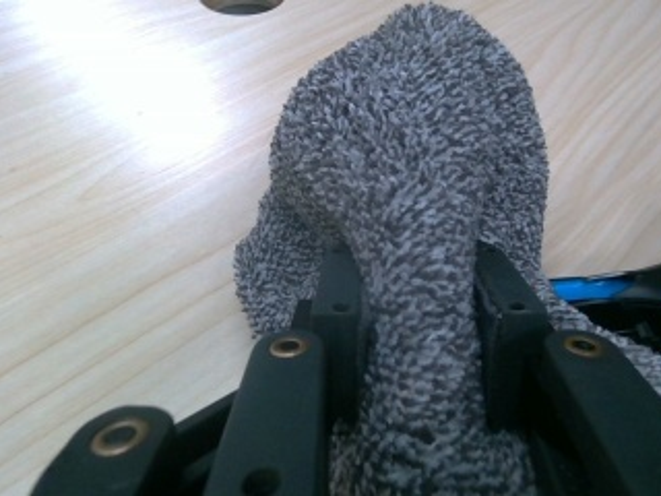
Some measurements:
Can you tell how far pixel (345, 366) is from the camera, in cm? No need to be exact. Around 7cm.
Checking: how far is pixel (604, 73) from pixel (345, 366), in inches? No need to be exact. About 10in, straight-line.
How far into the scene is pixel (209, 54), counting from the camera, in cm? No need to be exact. Pixel (209, 54) sits about 23cm away.
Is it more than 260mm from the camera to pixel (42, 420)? No
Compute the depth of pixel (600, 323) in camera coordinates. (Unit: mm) Its depth is about 121mm.
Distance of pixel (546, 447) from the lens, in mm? Its depth is about 64mm.
